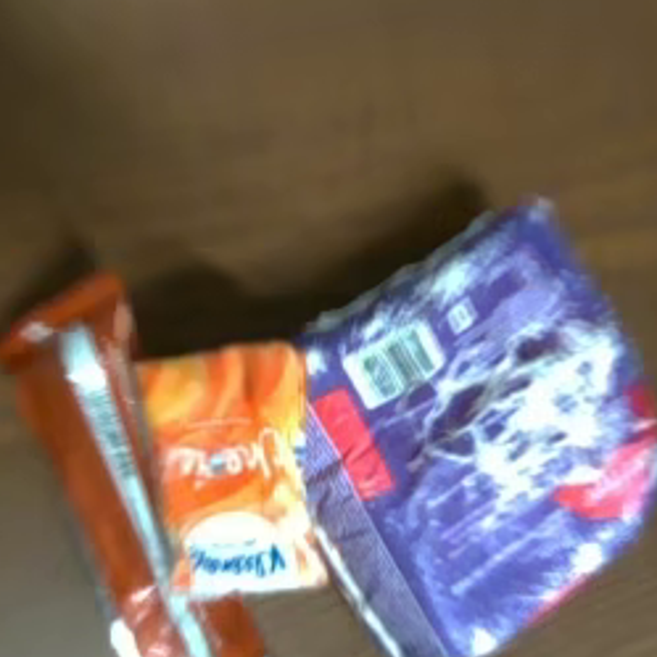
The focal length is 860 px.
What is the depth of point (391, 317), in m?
0.284
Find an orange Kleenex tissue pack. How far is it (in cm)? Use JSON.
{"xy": [220, 397], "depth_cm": 25.5}
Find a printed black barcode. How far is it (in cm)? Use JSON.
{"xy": [389, 368], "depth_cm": 27.8}
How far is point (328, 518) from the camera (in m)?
0.284
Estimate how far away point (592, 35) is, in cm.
39.8
